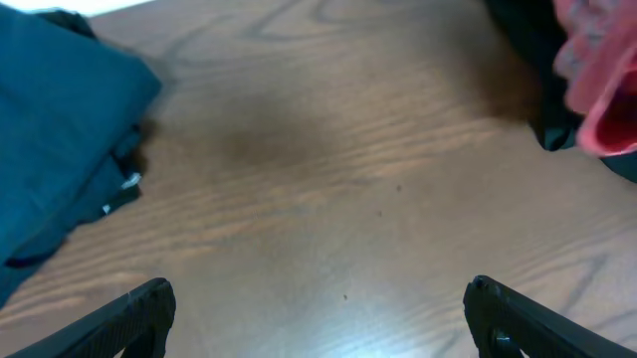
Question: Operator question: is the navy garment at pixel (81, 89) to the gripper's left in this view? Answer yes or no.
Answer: Yes.

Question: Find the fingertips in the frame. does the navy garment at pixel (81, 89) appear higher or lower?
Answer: Higher.

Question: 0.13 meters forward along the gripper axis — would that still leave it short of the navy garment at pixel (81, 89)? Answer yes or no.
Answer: Yes.

